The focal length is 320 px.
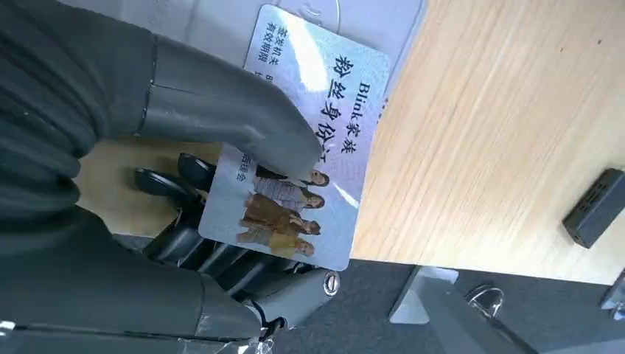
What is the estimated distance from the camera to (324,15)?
0.427 ft

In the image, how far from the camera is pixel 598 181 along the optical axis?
28.1cm

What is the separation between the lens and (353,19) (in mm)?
135

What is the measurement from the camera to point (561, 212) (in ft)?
0.906

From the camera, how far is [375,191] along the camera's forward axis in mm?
181

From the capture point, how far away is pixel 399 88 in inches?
6.36
